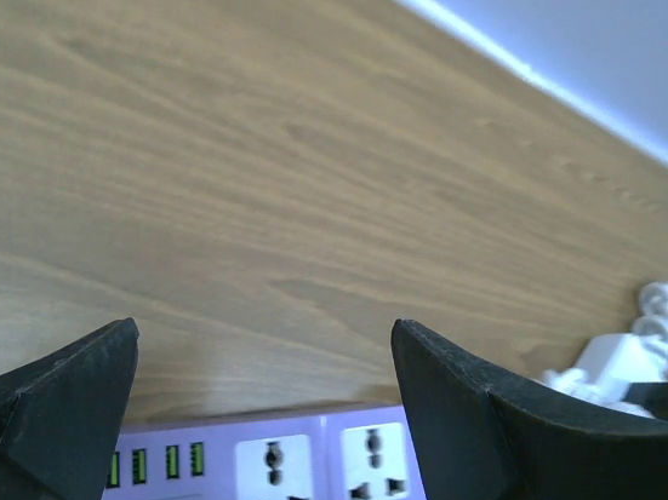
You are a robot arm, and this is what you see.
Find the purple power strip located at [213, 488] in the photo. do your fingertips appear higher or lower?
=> higher
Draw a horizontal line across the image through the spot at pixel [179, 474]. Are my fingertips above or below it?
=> above
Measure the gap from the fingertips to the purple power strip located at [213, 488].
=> 76 millimeters
